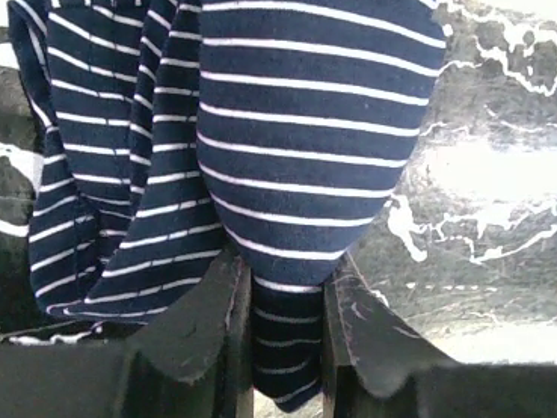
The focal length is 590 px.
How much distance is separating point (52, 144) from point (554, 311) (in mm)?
184

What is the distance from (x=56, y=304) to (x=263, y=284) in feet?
0.173

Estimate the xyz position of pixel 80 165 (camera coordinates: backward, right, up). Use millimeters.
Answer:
(-133, -44, 10)

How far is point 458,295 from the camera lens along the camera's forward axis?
0.647 ft

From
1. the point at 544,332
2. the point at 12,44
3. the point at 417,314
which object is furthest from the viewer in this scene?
the point at 544,332

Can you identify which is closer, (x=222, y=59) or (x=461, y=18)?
(x=222, y=59)

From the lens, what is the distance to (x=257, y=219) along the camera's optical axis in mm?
112

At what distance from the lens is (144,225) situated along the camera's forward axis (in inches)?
5.01

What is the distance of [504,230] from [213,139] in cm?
13.2

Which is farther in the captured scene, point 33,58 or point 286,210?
point 33,58

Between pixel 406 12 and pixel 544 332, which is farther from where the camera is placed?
pixel 544 332

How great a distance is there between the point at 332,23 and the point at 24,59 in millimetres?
76

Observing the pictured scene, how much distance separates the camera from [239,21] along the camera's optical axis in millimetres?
103

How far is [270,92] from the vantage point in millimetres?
105

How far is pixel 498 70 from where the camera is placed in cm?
19.9

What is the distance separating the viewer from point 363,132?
108 millimetres

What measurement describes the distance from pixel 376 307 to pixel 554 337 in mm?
150

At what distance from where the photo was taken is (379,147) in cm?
11.0

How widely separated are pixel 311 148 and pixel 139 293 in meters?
0.053

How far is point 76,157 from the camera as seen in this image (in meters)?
0.133

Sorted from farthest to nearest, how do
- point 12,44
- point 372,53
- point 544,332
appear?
point 544,332
point 12,44
point 372,53

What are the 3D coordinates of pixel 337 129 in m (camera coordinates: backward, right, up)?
(-0.106, 0.011, 0.015)

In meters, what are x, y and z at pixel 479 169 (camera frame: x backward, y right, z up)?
(-0.198, 0.069, 0.014)
